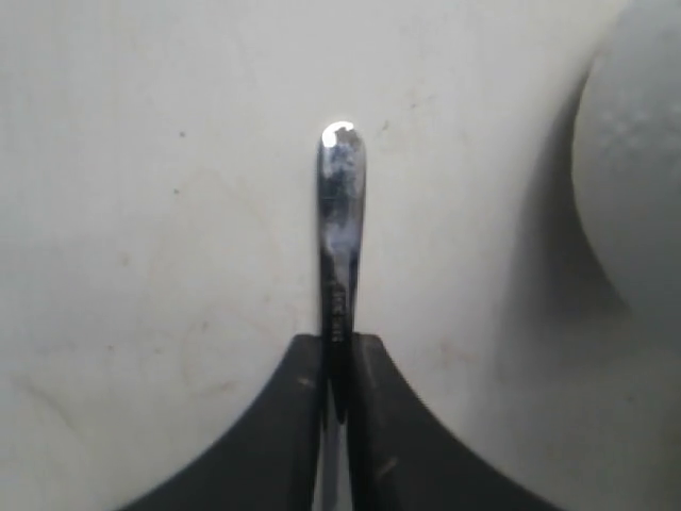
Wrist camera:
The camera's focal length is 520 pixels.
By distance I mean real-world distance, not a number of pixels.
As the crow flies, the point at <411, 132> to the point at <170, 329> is 6.5 centimetres.
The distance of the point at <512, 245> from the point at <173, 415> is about 8.4 centimetres.
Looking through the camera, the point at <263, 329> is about 11.3 centimetres away.
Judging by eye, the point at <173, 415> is 11.7 centimetres from the camera.
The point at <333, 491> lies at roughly 11.5 centimetres from the camera.
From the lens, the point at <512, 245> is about 11.6 centimetres away.
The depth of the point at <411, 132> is 10.7 centimetres.
